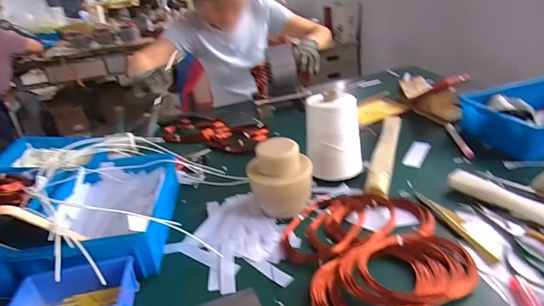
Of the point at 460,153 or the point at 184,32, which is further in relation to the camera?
the point at 184,32

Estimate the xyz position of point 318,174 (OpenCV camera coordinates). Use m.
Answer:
(0.094, 0.043, 0.711)

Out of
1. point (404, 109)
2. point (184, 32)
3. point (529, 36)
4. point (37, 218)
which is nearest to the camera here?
point (37, 218)

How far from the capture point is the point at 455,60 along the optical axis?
6.631ft

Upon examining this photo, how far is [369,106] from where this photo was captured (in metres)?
1.064

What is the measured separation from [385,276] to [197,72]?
145.4 cm

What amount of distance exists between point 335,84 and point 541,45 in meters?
1.279

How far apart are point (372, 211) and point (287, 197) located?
0.154 metres

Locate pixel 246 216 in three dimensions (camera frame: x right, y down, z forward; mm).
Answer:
(-46, 117, 644)

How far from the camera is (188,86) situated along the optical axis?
5.743 feet

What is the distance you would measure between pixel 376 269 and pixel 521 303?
0.569ft

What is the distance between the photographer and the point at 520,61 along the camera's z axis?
165.6cm

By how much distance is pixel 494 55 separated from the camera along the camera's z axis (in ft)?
5.838

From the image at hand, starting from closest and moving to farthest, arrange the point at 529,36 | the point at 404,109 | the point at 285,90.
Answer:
the point at 404,109 < the point at 285,90 < the point at 529,36

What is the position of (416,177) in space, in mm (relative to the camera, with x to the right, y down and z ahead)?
(291, 50, 705)

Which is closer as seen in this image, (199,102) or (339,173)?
(339,173)

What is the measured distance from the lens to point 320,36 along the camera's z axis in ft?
4.325

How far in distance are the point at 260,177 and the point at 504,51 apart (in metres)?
1.693

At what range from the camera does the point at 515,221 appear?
548 millimetres

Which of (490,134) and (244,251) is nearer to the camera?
(244,251)

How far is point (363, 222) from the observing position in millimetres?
592

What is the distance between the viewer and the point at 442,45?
2.096m

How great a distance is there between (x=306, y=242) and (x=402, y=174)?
280 mm
